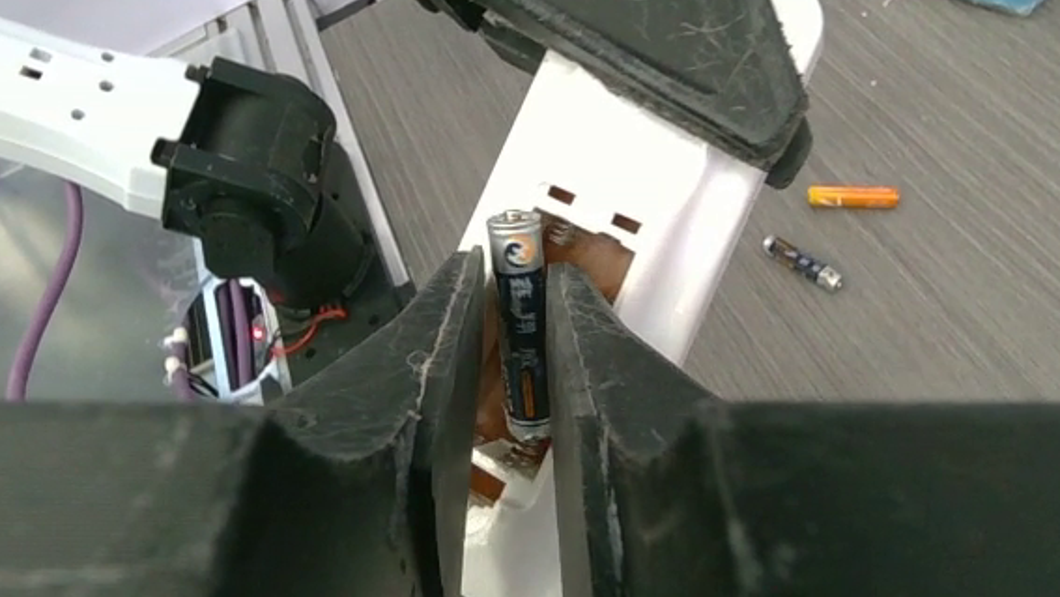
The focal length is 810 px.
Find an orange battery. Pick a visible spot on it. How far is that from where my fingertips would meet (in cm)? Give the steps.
Where the fingertips would meet: at (511, 276), depth ~ 14.9 cm
Orange battery: at (840, 199), depth ~ 41.5 cm
Forward = object depth - fingertip depth = 41.5 - 14.9 = 26.6 cm
Right of the fingertips ~ 16.3 cm
Down from the fingertips ~ -0.9 cm
Straight-line distance = sqrt(forward**2 + right**2 + down**2) = sqrt(26.6**2 + 16.3**2 + (-0.9)**2) = 31.2 cm
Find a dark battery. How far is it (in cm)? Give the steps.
Pixel: (515, 227)
Edges: (514, 210), (524, 440)
Size in the image = sqrt((524 - 514)**2 + (440 - 210)**2) = 230 px
True size ~ 4.1 cm
Depth = focal length * true size / size in the image = 810 * 4.1 / 230 = 14.4 cm
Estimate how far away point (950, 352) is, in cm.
36.2
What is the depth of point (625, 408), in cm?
7.9
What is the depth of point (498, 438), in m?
0.147
